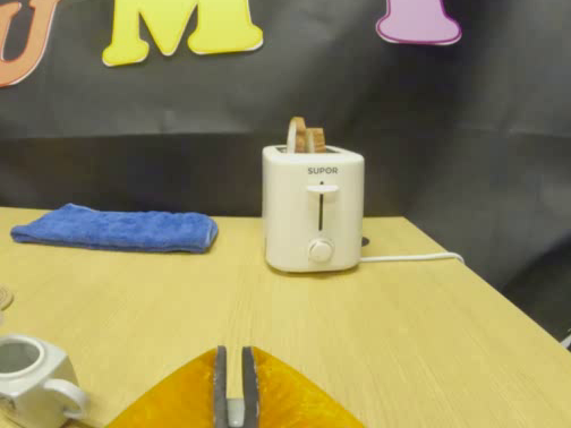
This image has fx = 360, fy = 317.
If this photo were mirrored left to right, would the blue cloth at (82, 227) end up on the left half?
no
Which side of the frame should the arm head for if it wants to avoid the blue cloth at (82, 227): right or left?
right
